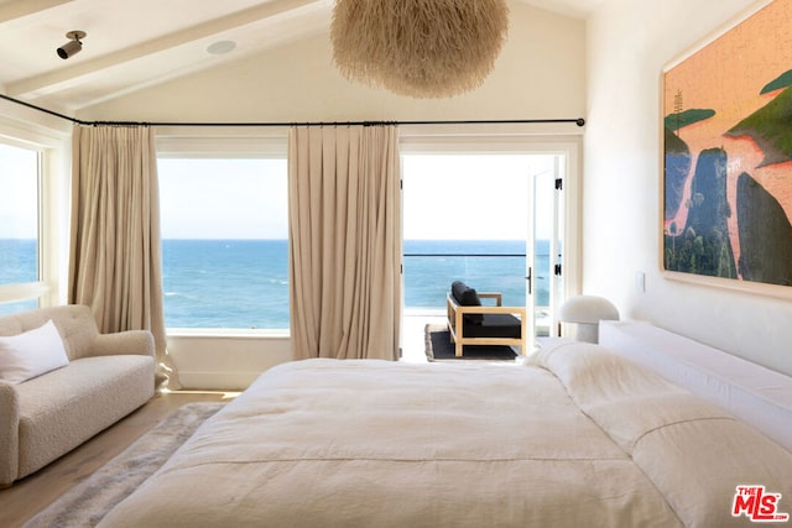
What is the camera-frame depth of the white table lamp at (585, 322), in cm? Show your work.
Edge pixels: (559, 318), (619, 318)
Physical span across the view ≈ 35.7 cm
Span in the image = 619 - 559 = 60 px
Focal length ≈ 490 px
Depth = focal length * physical span / span in the image = 490 * 35.7 / 60 = 291.6 cm
